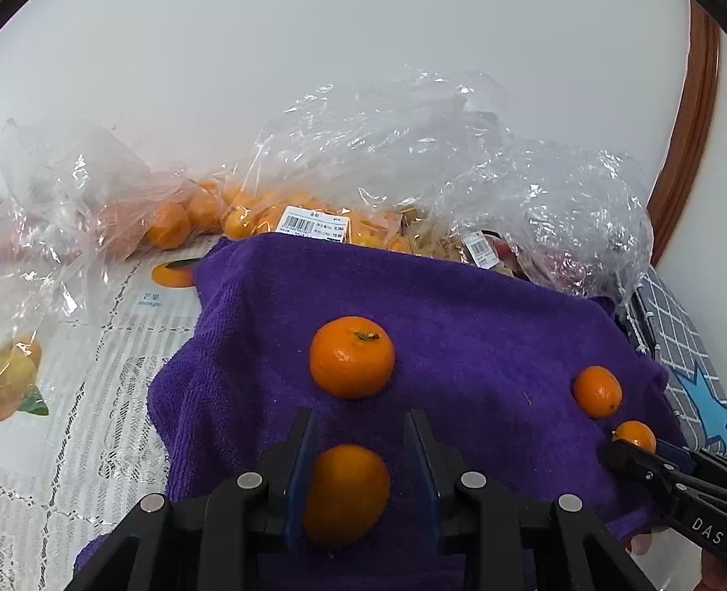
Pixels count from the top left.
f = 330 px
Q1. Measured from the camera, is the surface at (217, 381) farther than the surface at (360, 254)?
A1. No

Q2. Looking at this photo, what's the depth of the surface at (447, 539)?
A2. Roughly 5.8 cm

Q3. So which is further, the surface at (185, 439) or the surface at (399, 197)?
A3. The surface at (399, 197)

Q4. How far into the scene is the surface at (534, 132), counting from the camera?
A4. Roughly 36.4 cm

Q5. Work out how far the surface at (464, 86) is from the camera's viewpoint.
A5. Roughly 21.9 cm

